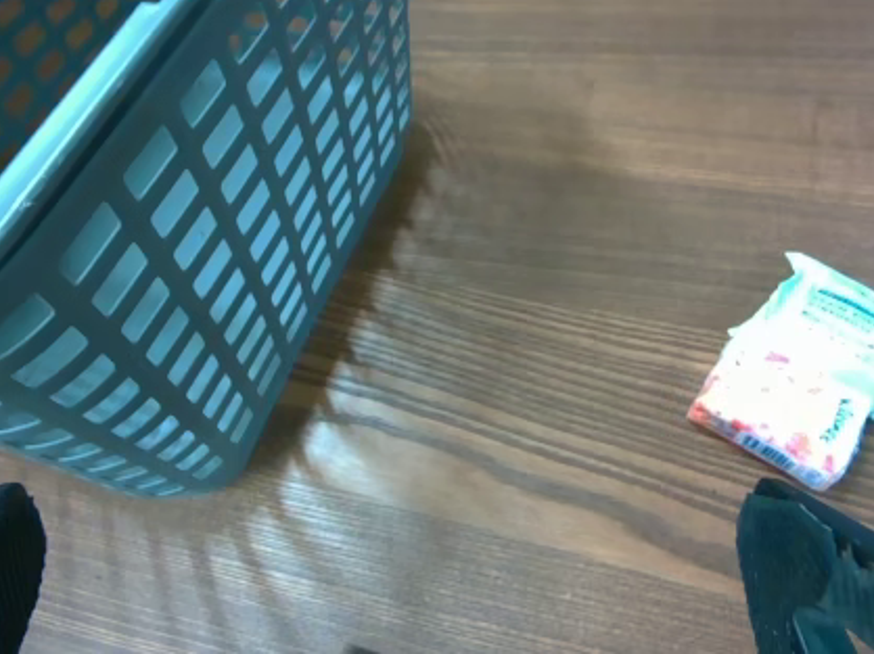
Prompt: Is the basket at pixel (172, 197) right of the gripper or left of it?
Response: left

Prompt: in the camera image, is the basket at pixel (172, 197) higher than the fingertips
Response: yes

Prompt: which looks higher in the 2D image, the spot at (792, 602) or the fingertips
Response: the fingertips

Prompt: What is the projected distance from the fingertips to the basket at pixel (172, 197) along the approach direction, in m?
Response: 0.17 metres

